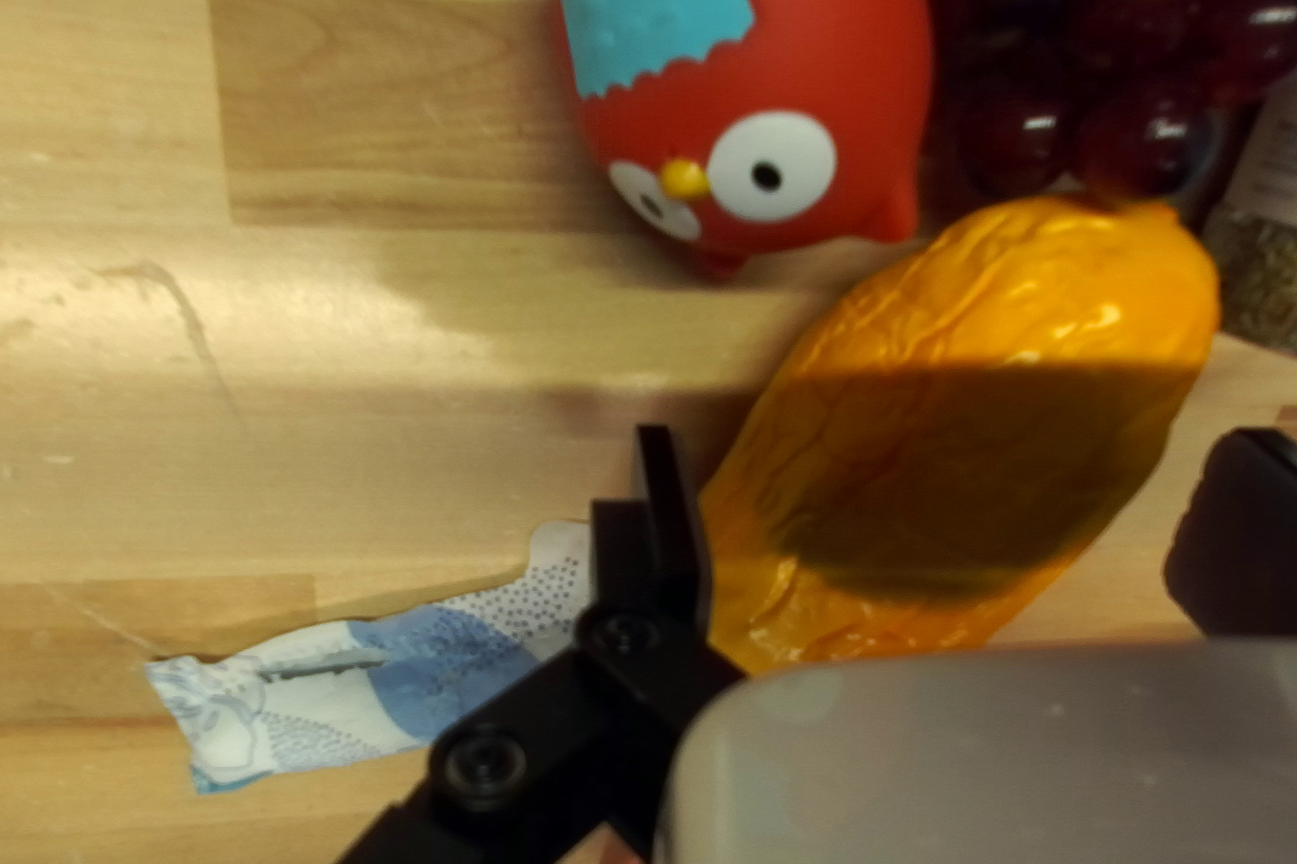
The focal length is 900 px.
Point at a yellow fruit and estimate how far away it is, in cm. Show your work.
Location: (954, 438)
Opposite edges: (834, 309), (1068, 564)
Size in the image = sqrt((1068 - 834)^2 + (564 - 309)^2) = 346 px
Real size ≈ 5.6 cm
Depth = focal length * real size / size in the image = 900 * 5.6 / 346 = 14.6 cm
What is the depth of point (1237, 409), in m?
0.196
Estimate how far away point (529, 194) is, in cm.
15.3
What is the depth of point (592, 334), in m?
0.166
